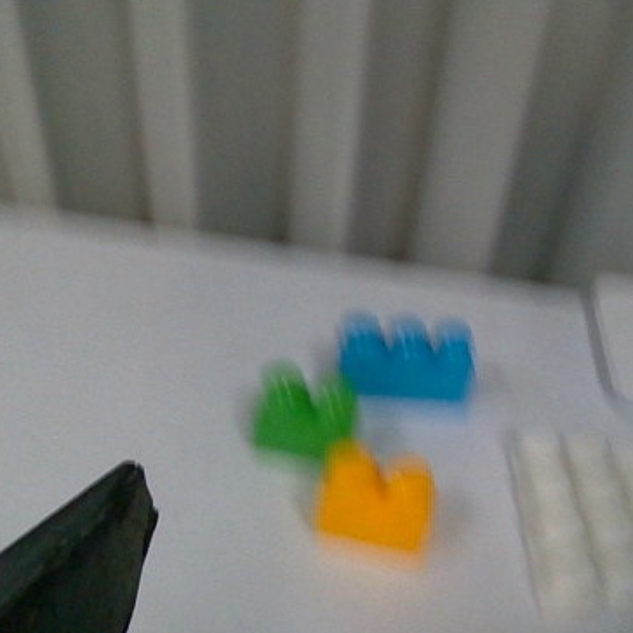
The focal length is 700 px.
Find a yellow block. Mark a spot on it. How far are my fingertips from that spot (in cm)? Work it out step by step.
Where the fingertips would meet: at (433, 488), depth ≈ 10.2 cm
Yellow block: at (374, 498), depth ≈ 38.0 cm
Ahead = object depth - fingertip depth = 38.0 - 10.2 = 27.8 cm
Right of the fingertips ≈ -0.4 cm
Down from the fingertips ≈ 5.6 cm
Distance = sqrt(ahead^2 + right^2 + down^2) = sqrt(27.8^2 + (-0.4)^2 + 5.6^2) = 28.4 cm
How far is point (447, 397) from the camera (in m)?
0.501
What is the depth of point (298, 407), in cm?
42.2
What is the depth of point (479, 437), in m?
0.486
